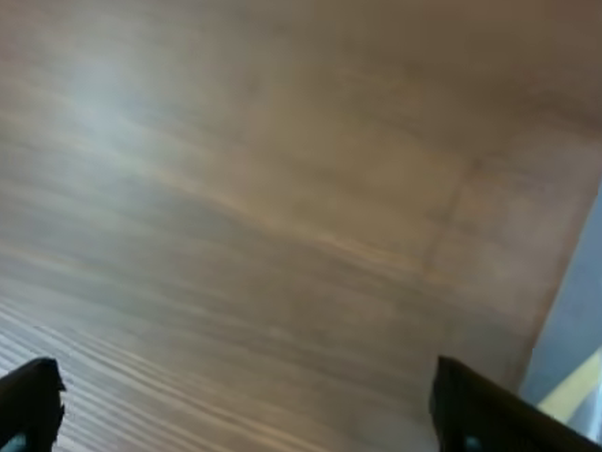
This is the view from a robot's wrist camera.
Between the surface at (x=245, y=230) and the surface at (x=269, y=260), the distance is 0.028 meters.
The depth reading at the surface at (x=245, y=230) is 0.319 meters.
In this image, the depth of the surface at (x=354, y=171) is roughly 0.328 meters.
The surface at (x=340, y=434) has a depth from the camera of 0.329 meters.
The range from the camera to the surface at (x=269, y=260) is 0.322 meters.
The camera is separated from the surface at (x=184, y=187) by 0.314 meters.
